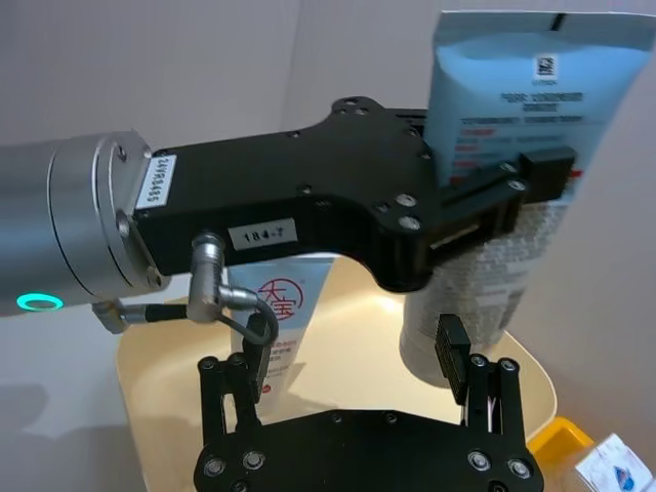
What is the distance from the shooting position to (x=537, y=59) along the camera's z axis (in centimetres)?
13.4

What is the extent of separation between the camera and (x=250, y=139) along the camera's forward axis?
0.517 ft

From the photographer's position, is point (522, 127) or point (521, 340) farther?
point (521, 340)

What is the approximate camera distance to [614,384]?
1.118 ft

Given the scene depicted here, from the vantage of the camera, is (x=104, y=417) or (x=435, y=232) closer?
(x=435, y=232)

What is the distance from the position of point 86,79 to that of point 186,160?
0.486 m

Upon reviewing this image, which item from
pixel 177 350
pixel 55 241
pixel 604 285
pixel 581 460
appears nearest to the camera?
pixel 55 241

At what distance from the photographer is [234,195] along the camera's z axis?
0.459 feet

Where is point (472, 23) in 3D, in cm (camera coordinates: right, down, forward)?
(4.6, -7.2, 12.9)

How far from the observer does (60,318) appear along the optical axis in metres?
0.412

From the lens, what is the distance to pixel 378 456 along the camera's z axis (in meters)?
0.095

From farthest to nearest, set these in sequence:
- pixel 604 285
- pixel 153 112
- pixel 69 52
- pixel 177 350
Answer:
pixel 153 112 → pixel 69 52 → pixel 177 350 → pixel 604 285

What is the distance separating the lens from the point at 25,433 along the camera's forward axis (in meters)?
0.329

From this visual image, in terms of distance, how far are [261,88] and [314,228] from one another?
0.585 m

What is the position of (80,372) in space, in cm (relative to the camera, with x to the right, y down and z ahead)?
(-23.3, 11.9, 37.3)

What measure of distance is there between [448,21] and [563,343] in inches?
13.54

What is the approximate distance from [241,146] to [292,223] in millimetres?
40

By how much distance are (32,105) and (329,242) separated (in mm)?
551

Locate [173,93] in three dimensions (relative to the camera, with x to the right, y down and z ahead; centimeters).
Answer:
(-23.0, -22.4, 59.0)

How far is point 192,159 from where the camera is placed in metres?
0.153

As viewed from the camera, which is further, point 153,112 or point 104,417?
point 153,112

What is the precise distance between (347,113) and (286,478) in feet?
0.434

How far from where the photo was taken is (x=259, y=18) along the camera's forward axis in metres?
0.588
